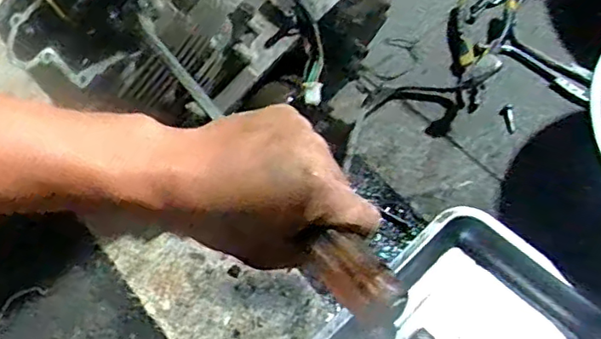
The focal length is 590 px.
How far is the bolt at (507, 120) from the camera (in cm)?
78.7
